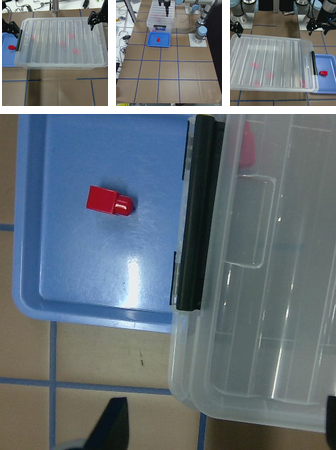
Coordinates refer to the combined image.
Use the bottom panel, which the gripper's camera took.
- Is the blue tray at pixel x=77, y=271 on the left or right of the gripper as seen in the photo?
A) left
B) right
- A
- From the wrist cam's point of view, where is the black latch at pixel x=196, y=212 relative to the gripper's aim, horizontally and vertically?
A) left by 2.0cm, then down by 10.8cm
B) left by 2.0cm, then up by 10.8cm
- B
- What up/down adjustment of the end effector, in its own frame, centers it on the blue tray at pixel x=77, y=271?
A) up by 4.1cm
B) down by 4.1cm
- A
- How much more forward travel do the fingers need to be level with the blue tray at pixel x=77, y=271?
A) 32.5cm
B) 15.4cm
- A
